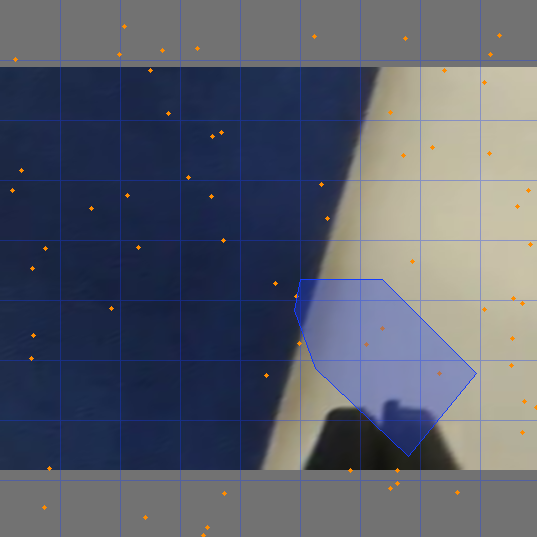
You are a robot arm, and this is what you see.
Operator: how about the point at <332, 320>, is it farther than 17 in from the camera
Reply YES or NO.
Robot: NO
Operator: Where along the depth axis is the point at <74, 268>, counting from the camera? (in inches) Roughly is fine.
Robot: 10 in
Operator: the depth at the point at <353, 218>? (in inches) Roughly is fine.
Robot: 11 in
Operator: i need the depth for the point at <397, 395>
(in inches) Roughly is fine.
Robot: 11 in
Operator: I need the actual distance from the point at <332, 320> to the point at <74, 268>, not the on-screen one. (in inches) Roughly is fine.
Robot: 3 in
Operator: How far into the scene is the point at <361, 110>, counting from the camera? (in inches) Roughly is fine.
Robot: 11 in
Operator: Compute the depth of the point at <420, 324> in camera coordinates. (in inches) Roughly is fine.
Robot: 11 in
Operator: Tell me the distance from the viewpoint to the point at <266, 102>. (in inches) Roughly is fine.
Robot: 10 in
